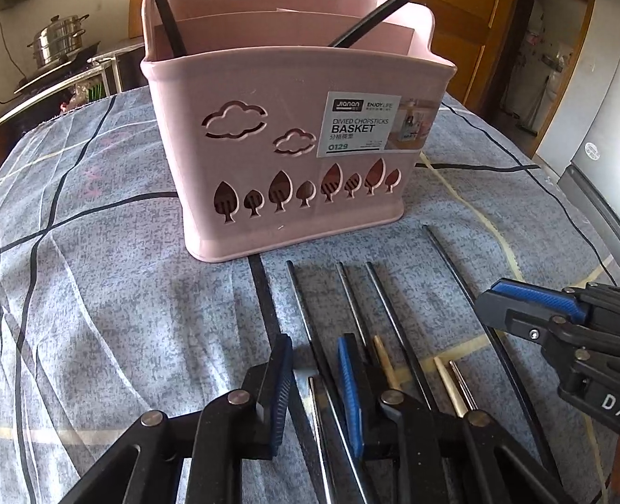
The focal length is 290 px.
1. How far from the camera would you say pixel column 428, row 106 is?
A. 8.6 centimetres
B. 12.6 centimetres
B. 12.6 centimetres
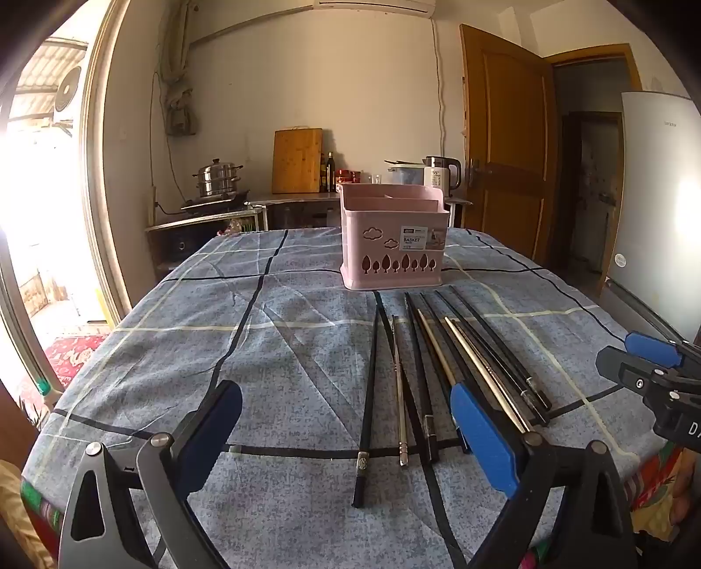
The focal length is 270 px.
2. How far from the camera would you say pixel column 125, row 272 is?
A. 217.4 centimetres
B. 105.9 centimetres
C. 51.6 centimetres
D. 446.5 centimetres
B. 105.9 centimetres
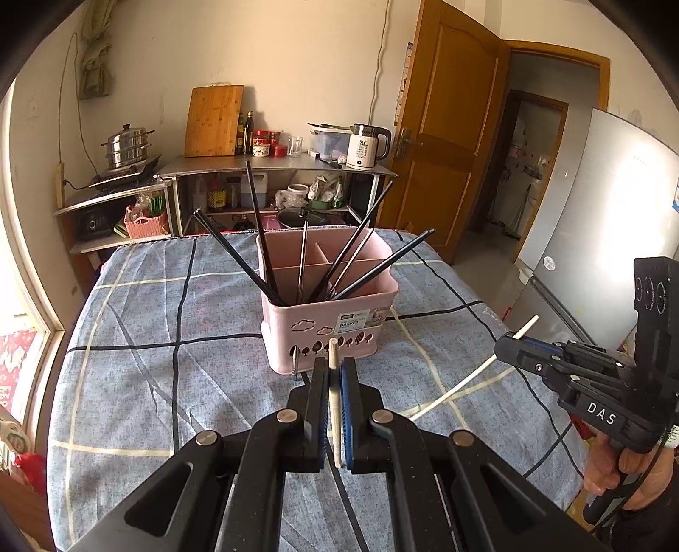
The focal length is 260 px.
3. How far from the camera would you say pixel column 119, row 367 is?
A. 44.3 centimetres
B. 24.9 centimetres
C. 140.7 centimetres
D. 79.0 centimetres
B. 24.9 centimetres
